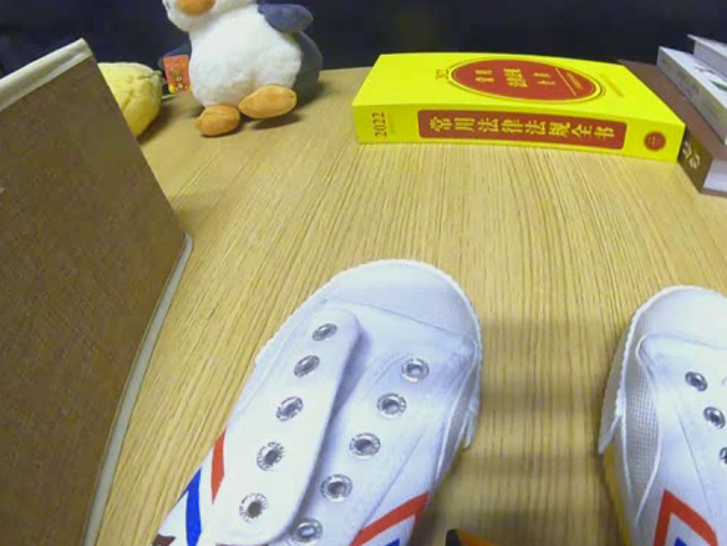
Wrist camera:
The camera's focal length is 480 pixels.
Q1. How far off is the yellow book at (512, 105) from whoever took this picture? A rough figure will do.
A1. 33 cm

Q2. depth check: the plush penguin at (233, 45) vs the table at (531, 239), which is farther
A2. The plush penguin

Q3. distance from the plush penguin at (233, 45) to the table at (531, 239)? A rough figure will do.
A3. 36 cm

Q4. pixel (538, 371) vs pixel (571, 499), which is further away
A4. Pixel (538, 371)

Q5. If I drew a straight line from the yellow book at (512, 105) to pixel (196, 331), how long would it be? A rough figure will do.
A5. 28 cm

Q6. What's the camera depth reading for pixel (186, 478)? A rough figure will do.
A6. 17 cm

